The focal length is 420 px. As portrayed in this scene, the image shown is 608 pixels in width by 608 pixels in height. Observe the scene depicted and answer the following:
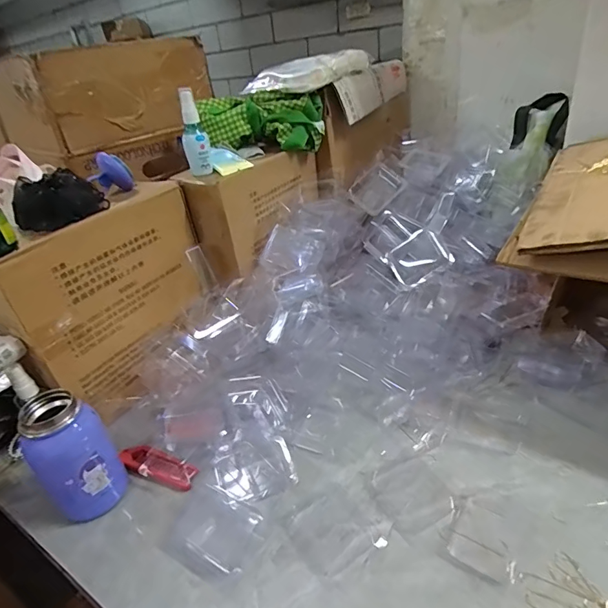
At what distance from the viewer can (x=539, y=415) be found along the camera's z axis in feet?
1.714

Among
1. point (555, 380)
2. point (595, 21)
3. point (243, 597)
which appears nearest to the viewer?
point (243, 597)

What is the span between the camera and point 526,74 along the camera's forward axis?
0.843 meters

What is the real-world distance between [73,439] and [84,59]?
632 millimetres

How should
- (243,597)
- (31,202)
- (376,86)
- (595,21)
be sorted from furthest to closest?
(376,86) → (595,21) → (31,202) → (243,597)

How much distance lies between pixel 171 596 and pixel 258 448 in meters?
0.169

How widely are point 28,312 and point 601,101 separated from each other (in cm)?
92.9

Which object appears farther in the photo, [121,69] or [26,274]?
[121,69]

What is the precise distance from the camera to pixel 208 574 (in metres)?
0.414

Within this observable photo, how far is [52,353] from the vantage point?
0.521 meters

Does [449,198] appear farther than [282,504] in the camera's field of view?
Yes

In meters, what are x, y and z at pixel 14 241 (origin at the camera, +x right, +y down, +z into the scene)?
(-0.319, -0.069, 0.471)

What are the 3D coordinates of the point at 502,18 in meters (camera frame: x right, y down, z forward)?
(0.391, -0.561, 0.823)

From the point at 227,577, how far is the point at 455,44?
1055mm

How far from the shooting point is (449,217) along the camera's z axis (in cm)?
71.8

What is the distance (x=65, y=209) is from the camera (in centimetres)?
53.7

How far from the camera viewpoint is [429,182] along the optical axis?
768 mm

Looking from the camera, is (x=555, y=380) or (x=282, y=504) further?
(x=555, y=380)

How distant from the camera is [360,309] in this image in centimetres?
72.3

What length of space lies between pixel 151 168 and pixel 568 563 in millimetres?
868

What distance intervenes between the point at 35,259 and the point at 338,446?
1.368 feet

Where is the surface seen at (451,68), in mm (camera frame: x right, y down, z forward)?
(332, -529, 944)

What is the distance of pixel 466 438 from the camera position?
0.505m
